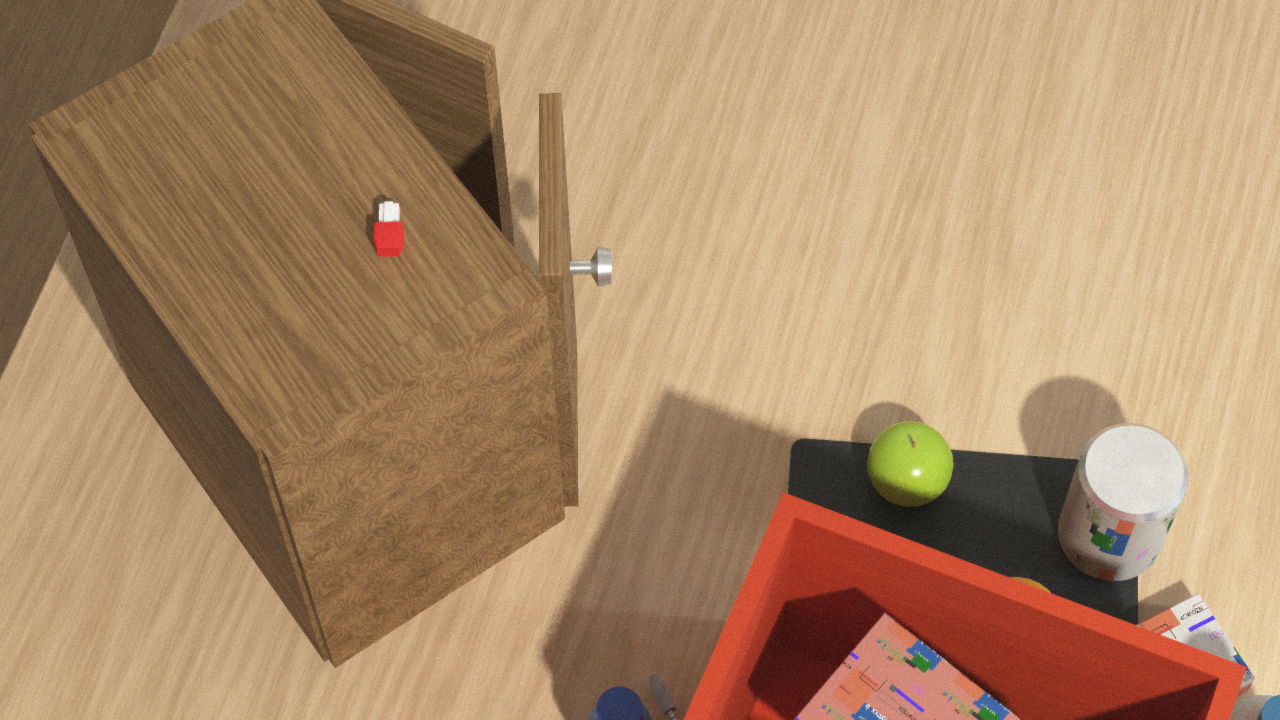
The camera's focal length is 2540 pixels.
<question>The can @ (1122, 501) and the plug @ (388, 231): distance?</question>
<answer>roughly 1.8 ft</answer>
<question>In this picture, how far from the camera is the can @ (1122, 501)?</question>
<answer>That's 5.6 ft.</answer>
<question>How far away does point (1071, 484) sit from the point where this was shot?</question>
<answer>Maybe 5.7 ft.</answer>
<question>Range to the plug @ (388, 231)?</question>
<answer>Roughly 5.0 ft from the viewpoint.</answer>
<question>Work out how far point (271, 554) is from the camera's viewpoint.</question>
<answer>Estimated at 5.5 ft.</answer>
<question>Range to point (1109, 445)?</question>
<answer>About 5.6 ft from the camera.</answer>
